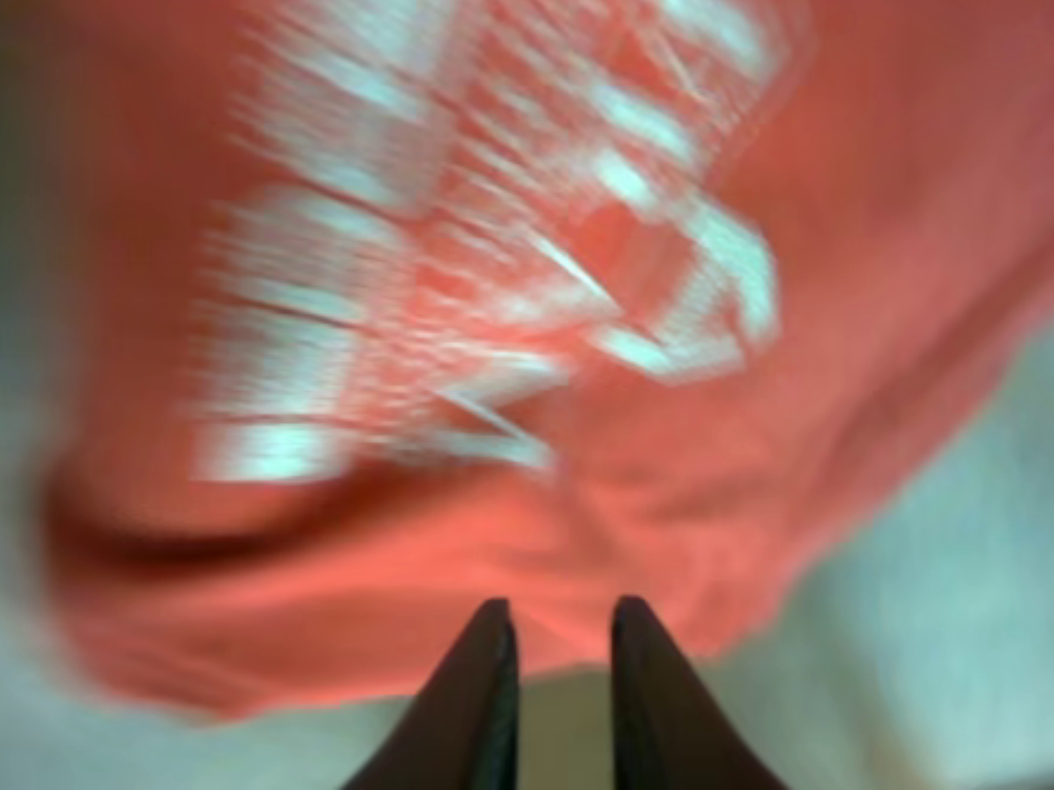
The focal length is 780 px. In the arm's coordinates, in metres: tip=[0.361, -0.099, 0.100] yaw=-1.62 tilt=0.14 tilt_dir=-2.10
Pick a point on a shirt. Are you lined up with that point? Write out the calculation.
Shirt: at (593, 291)
Spot straight below the gripper: (514, 291)
Gap right in the picture ≈ 0.019 m
Gap up in the picture ≈ -0.001 m
Picture right, in the arm's axes = (cos(yaw), sin(yaw)) = (cos(-1.62), sin(-1.62)) = (-0.049, -0.999)
Picture up, in the arm's axes = (-sin(yaw), cos(yaw)) = (0.999, -0.049)
Move = gap right * picture right + gap up * picture up = 0.019 * (-0.049, -0.999) + (-0.001) * (0.999, -0.049) = (-0.002, -0.019) m
New position = tip + move = (0.361, -0.099) + (-0.002, -0.019) = (0.359, -0.118) m
Length of the move = sqrt((-0.002)^2 + (-0.019)^2) = 0.019 m
Lined up (within 0.02 m)? 0.019 < 0.02, so yes
